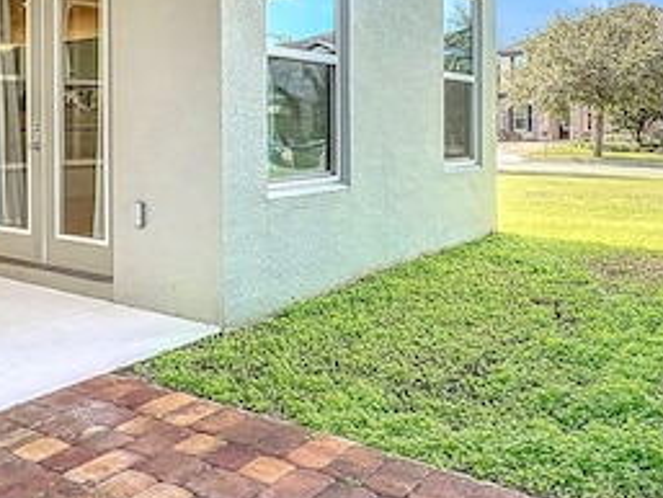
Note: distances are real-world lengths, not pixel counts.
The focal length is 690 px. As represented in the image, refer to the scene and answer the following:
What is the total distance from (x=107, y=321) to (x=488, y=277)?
2749 mm

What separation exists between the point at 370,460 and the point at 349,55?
3.13 meters

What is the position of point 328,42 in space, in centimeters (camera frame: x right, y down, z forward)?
(-2, -151, 482)

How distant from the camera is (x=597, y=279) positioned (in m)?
5.24

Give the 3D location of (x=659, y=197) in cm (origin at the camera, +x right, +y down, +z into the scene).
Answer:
(528, -90, 1108)

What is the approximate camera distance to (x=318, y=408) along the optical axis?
306 centimetres

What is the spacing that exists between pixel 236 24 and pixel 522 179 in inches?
470

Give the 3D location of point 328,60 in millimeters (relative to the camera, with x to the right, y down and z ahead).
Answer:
(-16, -1375, 4831)

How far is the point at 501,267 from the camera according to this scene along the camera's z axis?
570cm

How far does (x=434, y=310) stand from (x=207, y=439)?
203 centimetres

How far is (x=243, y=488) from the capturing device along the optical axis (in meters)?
2.44

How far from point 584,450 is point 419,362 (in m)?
1.07

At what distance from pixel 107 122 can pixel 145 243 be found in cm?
89

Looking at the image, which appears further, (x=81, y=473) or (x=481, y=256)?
(x=481, y=256)

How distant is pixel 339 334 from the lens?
404 centimetres

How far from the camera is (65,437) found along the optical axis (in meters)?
2.81

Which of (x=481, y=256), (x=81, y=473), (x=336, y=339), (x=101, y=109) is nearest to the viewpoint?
(x=81, y=473)

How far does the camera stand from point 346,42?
4.89 m

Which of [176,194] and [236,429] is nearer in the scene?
[236,429]

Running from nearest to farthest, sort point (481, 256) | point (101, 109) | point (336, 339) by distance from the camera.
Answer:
point (336, 339), point (101, 109), point (481, 256)

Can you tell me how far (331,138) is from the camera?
500cm

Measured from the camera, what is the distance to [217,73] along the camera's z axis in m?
3.89
